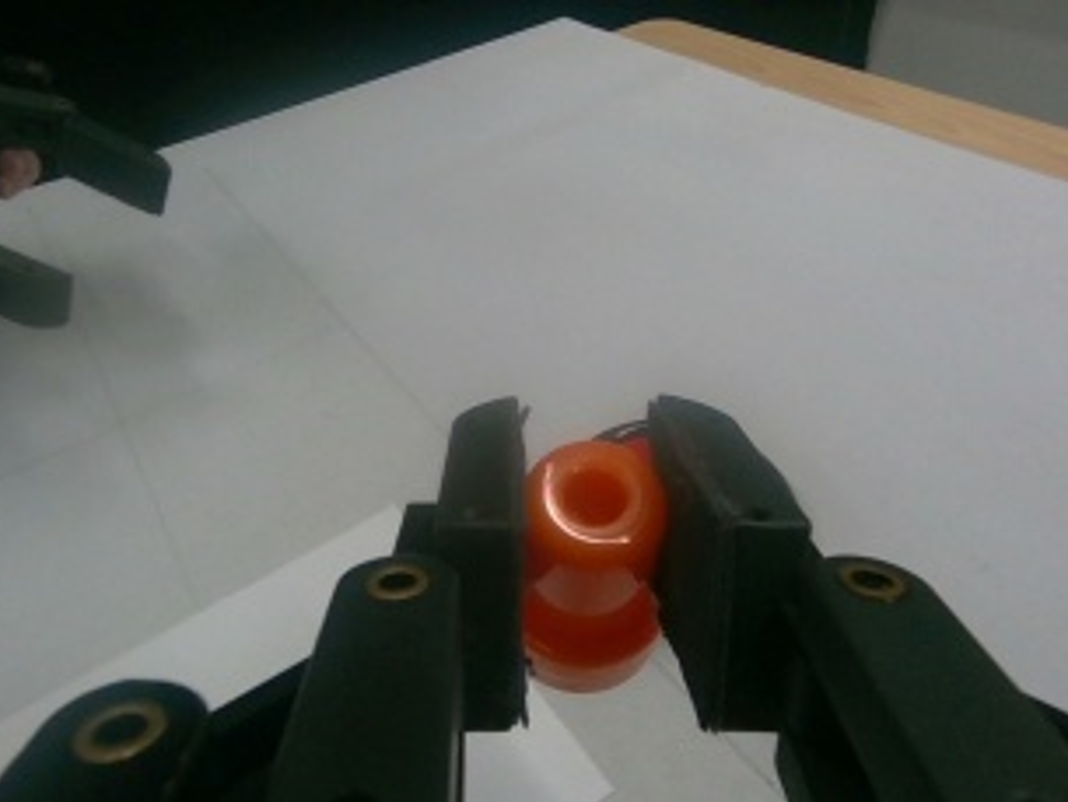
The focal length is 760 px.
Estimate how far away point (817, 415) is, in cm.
25.0
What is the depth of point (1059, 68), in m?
1.35
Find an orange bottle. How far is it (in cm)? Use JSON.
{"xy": [597, 499], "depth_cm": 9.4}
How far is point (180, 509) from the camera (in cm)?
24.7
